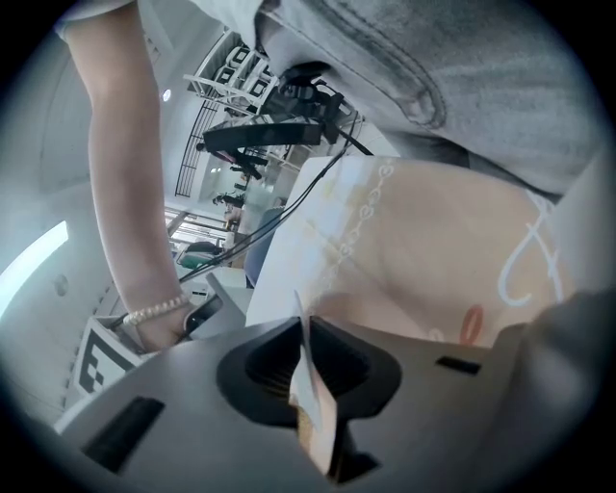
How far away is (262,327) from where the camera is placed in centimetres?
8.2

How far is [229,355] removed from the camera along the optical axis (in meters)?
0.050

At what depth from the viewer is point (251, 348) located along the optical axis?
58 millimetres

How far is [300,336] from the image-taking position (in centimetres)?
9.8

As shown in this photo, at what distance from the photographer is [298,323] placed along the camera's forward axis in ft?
0.322

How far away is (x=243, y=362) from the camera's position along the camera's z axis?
0.156 ft

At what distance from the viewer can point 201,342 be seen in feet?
0.185

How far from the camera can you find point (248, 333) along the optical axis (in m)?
0.072
